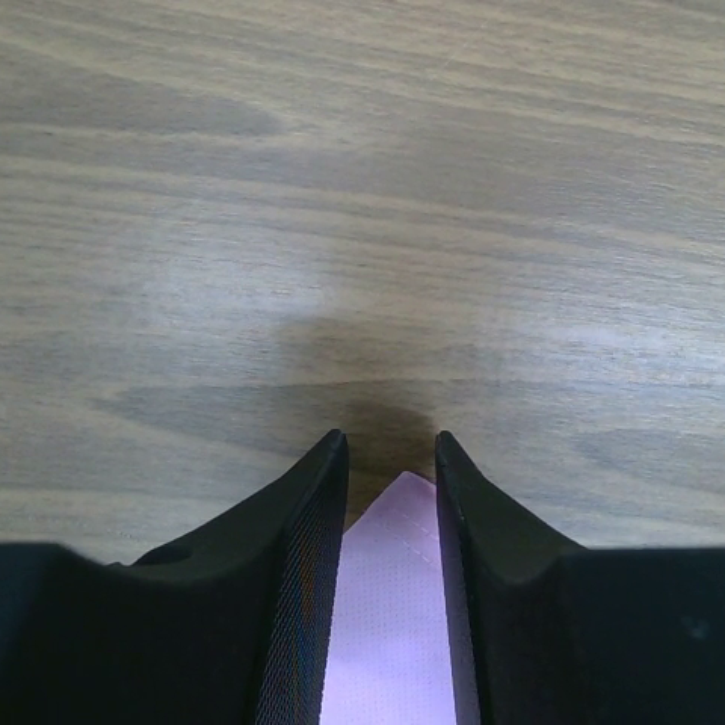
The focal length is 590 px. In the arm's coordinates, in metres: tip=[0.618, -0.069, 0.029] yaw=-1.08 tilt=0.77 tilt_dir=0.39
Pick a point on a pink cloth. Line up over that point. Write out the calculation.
Pink cloth: pixel (387, 672)
Where the gripper would land: (387, 439)
Gap right in the image ≈ 0.000 m
Gap up in the image ≈ -0.067 m
Image right, in the arm's axes = (cos(yaw), sin(yaw)) = (cos(-1.08), sin(-1.08)) = (0.471, -0.882)
Image up, in the arm's axes = (-sin(yaw), cos(yaw)) = (0.882, 0.471)
Move = gap right × image right + gap up × image up = 0.000 × (0.471, -0.882) + (-0.067) × (0.882, 0.471) = (-0.059, -0.032) m
New position = tip + move = (0.618, -0.069) + (-0.059, -0.032) = (0.559, -0.101) m
Distance to move = √((-0.059)² + (-0.032)²) = 0.067 m
Lined up before moving (within 0.02 m)? 0.067 ≥ 0.02, so no
